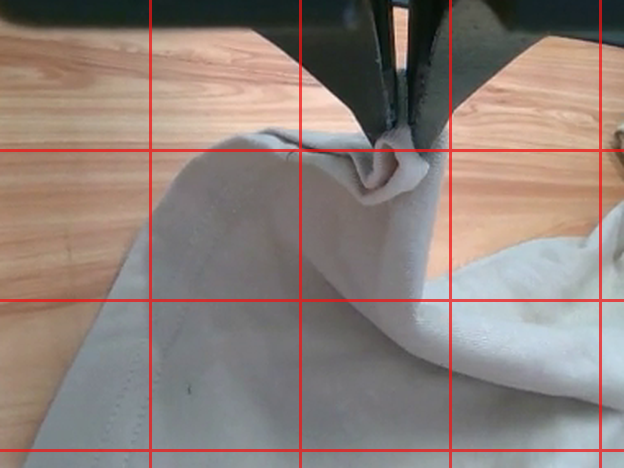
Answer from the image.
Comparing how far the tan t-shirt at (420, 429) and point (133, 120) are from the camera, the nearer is the tan t-shirt at (420, 429).
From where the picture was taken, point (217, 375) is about 18.8cm away.
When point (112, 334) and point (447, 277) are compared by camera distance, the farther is point (447, 277).
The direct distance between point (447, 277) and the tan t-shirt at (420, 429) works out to 6.1cm.
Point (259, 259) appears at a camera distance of 21.3cm.
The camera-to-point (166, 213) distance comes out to 21.2cm.
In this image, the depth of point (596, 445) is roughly 20.4cm.
